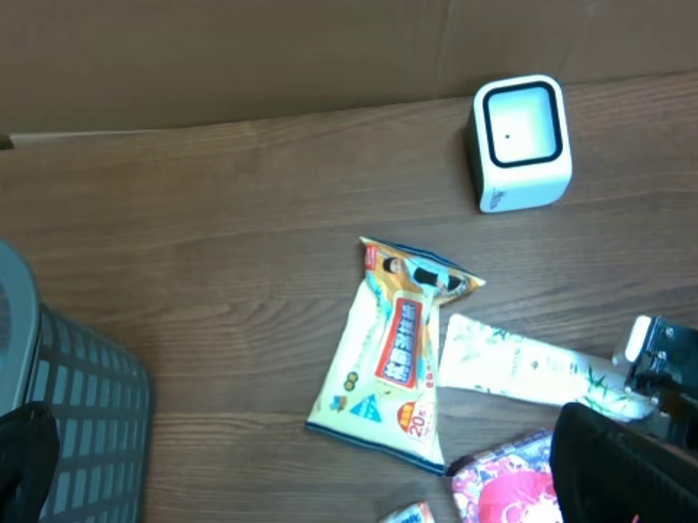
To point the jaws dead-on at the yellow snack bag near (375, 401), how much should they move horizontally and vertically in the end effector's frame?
right: 0.079 m / down: 0.255 m
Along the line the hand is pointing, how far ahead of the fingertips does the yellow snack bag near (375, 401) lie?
0.287 m
